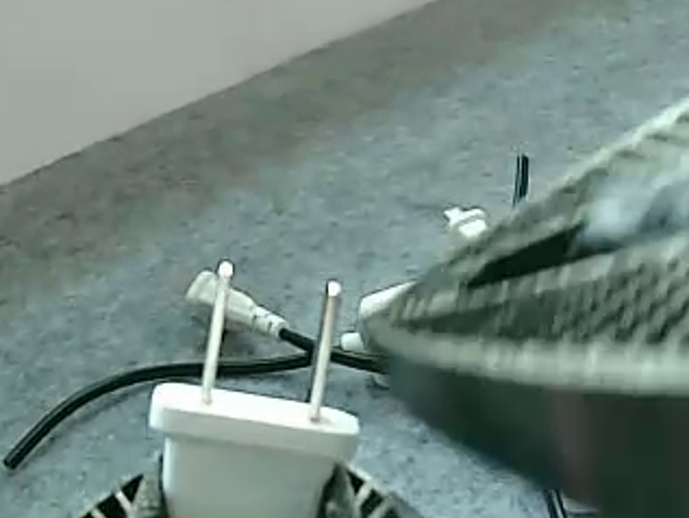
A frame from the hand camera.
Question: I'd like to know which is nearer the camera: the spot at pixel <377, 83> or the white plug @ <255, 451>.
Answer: the white plug @ <255, 451>

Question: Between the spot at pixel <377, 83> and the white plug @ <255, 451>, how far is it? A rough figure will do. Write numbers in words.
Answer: four hundred seventy-two millimetres

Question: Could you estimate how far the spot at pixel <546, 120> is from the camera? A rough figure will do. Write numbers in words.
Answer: five hundred six millimetres

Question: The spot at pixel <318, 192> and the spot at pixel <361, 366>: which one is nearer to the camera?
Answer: the spot at pixel <361, 366>

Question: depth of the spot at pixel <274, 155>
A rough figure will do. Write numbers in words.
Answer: five hundred three millimetres

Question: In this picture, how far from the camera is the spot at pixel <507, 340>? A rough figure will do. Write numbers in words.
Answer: one hundred four millimetres

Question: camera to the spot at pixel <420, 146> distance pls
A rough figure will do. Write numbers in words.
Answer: four hundred ninety-three millimetres

